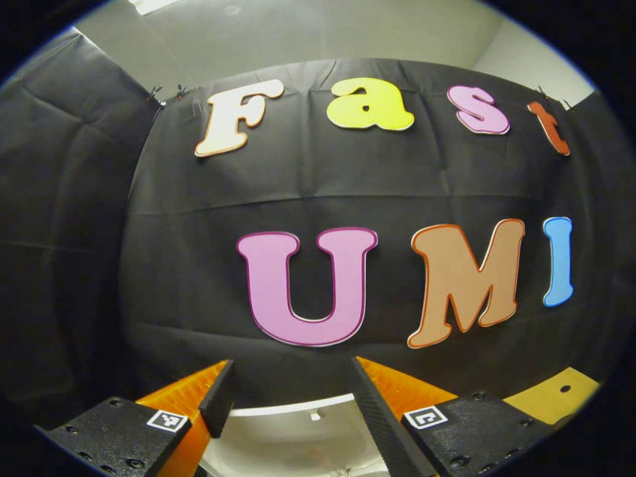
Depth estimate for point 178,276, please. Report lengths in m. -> 0.520 m
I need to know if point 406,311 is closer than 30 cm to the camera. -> no
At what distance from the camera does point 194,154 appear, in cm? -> 57.1 cm
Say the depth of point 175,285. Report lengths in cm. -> 51.8 cm
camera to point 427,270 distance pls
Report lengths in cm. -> 43.6 cm
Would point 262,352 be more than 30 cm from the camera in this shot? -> yes
